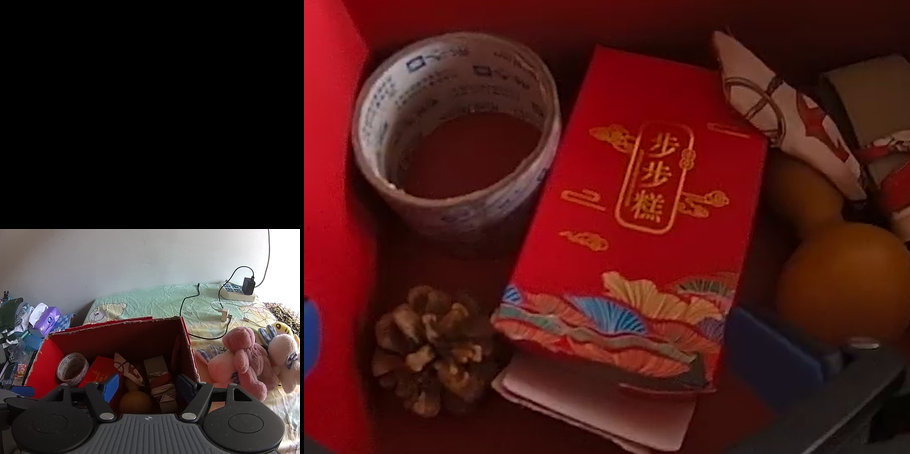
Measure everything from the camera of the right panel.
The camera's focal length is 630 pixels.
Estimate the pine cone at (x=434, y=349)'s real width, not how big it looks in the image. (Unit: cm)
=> 4.7 centimetres or so.
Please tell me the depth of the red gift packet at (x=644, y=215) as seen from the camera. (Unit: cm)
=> The depth is 23.1 centimetres.
